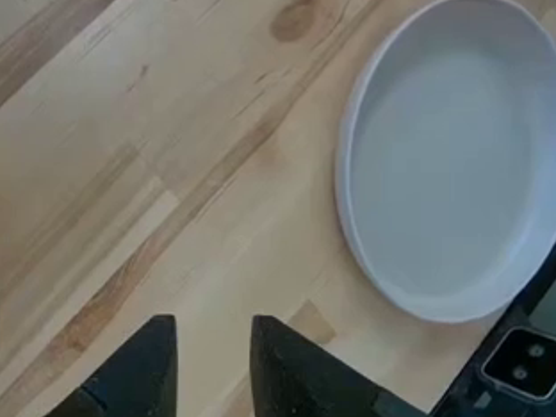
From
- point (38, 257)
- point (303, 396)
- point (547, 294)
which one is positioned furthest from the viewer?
point (547, 294)

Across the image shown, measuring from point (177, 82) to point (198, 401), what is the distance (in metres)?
0.160

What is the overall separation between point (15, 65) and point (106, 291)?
0.350ft

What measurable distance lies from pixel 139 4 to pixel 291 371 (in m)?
0.218

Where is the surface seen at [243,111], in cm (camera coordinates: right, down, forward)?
(-1.8, -4.8, 29.1)

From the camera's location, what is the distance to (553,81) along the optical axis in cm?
39.9

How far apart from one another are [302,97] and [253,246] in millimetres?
81

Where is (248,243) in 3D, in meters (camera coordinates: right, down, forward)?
(-0.016, 0.018, 0.299)

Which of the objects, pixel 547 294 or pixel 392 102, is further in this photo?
pixel 547 294

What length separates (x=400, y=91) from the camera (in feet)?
1.134

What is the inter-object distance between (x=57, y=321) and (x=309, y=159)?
0.154 metres

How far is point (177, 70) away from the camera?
0.880ft

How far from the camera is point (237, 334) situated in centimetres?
30.1

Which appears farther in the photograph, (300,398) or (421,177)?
(421,177)

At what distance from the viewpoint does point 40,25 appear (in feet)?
0.758

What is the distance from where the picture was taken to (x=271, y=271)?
12.19 inches

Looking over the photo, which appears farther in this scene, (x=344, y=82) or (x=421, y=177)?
(x=421, y=177)

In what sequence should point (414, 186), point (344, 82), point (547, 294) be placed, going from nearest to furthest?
point (344, 82) < point (414, 186) < point (547, 294)

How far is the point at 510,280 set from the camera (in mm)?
400

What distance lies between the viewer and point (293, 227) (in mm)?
315

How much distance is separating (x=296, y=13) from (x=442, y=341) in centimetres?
22.4

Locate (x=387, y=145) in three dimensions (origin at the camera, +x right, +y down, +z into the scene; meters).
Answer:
(0.059, -0.035, 0.345)

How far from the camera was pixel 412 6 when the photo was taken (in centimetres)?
34.8
